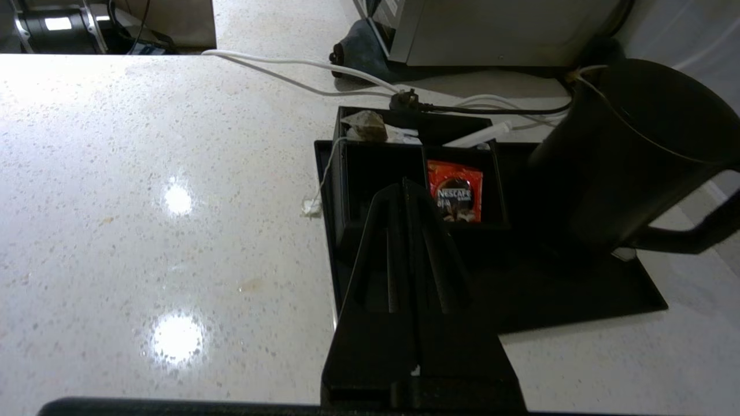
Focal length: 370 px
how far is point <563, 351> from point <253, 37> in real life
20.6 in
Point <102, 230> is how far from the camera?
13.0 in
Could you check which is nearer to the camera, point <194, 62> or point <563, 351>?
point <563, 351>
